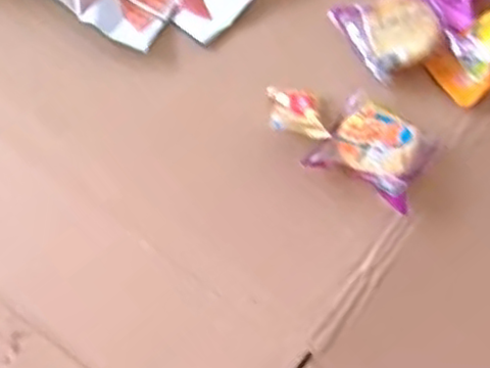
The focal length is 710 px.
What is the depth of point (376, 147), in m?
0.359
